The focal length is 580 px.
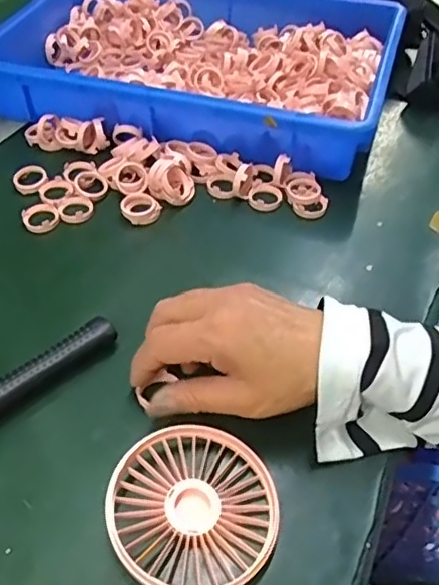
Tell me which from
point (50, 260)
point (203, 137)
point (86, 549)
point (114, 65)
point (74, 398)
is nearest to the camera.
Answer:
point (86, 549)

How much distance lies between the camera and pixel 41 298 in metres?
0.414

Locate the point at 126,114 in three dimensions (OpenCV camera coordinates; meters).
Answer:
(-0.081, -0.154, 0.503)

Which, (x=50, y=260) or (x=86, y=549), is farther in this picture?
(x=50, y=260)

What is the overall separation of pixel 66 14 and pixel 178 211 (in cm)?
31.5

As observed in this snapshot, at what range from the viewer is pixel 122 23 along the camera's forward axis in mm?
605

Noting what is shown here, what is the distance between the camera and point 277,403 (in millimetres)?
313

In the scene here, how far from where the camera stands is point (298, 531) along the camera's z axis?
312 mm

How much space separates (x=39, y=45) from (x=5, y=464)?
0.451m

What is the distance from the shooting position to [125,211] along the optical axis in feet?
1.509

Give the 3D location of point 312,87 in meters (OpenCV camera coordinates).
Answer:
(0.083, -0.184, 0.525)

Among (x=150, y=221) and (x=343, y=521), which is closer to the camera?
(x=343, y=521)

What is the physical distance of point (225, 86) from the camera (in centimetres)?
53.6

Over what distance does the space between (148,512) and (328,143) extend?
1.016 feet

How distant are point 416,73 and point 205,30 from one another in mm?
228

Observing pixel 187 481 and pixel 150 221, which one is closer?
pixel 187 481

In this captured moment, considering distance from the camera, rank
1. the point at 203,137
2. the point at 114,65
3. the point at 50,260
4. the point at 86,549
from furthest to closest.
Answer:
the point at 114,65 → the point at 203,137 → the point at 50,260 → the point at 86,549

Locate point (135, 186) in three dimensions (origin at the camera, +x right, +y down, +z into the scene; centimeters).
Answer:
(-7.0, -8.8, 48.0)

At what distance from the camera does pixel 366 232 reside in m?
0.465

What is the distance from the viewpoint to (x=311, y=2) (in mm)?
588

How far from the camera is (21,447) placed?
0.338 meters

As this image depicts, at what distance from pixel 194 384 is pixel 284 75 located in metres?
0.353

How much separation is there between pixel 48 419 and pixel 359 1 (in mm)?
484
